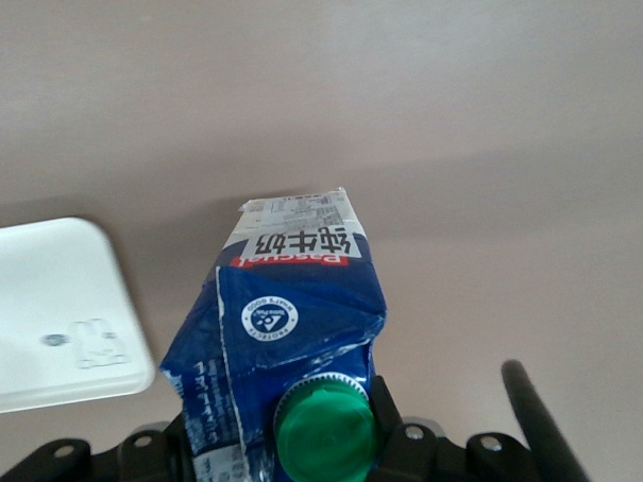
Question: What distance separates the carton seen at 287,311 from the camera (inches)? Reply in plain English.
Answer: About 5.2 inches.

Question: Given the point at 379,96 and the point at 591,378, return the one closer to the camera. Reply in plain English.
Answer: Looks like the point at 379,96.

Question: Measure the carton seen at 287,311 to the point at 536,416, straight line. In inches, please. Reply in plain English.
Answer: Approximately 2.9 inches.

